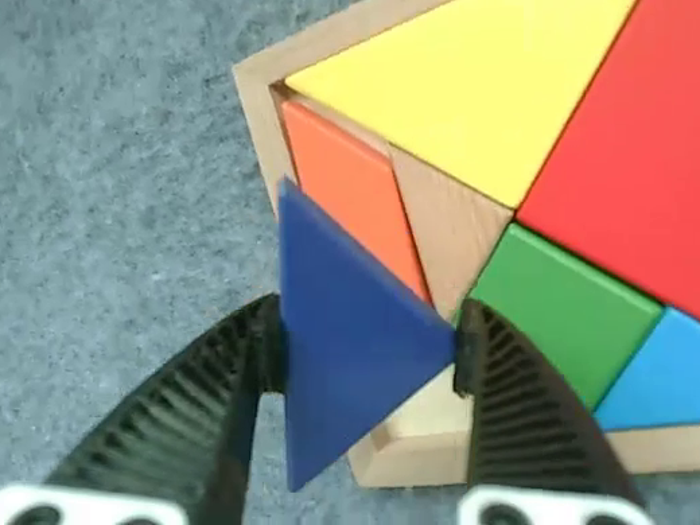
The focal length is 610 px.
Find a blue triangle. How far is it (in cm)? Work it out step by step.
Position in the image: (691, 376)
Opposite edges: (670, 308), (679, 424)
Apparent size = sqrt((679 - 670)**2 + (424 - 308)**2) = 116 px
Actual size ~ 2.3 cm
Depth = focal length * actual size / apparent size = 610 * 2.3 / 116 = 12.1 cm
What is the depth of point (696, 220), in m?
0.12
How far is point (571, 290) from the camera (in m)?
0.13
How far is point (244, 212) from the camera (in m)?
0.18
